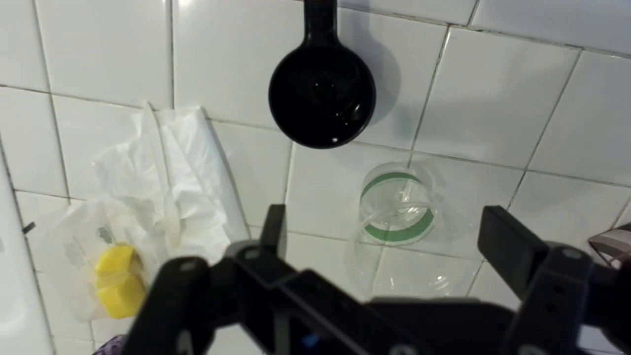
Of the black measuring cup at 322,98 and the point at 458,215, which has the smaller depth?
black measuring cup at 322,98
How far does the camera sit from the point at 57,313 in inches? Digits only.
18.1
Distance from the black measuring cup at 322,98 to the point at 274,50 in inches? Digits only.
2.2
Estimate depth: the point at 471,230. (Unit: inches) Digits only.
15.0
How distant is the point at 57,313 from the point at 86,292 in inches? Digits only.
4.1
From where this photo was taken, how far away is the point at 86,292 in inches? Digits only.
15.8
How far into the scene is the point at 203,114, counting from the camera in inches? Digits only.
12.9
